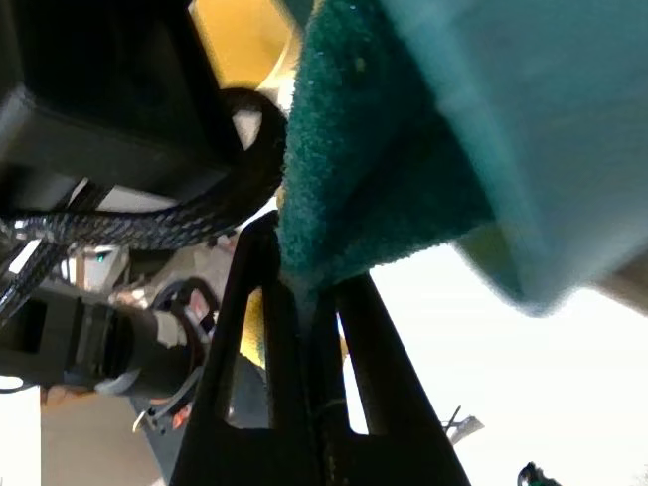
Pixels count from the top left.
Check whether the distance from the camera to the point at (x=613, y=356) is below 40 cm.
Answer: Yes
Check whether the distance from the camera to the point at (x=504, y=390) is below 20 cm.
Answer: No
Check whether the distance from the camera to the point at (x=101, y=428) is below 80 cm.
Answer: No
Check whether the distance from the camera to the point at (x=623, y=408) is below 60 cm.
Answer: Yes
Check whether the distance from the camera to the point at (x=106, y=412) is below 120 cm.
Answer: No
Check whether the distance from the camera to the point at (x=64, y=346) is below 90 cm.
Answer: Yes
